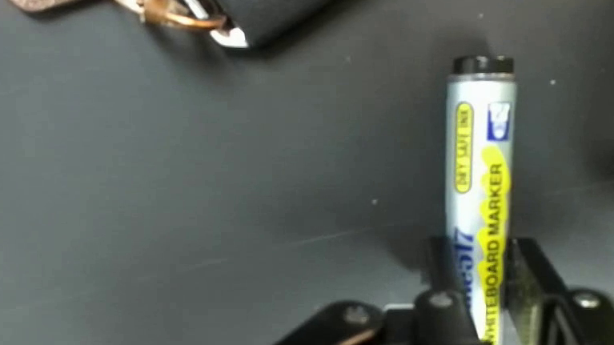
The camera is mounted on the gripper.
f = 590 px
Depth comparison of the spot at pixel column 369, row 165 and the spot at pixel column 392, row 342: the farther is the spot at pixel column 369, row 165.
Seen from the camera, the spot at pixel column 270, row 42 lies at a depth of 17.5 cm.
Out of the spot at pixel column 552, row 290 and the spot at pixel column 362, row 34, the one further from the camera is the spot at pixel column 362, row 34.
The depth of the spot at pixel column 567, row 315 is 11.4 cm.
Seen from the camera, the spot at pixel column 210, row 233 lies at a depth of 18.3 cm.
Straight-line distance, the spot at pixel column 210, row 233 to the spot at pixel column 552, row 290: 10.2 cm.
